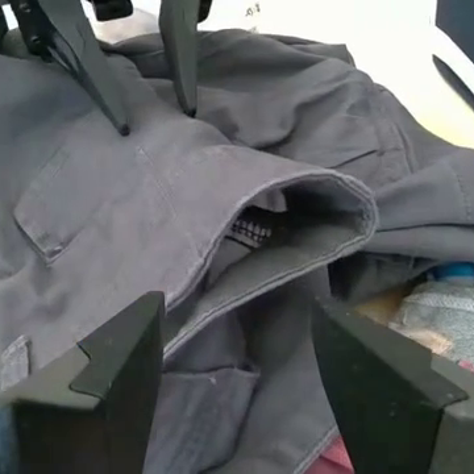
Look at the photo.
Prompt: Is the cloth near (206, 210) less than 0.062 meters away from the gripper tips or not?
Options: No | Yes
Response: Yes

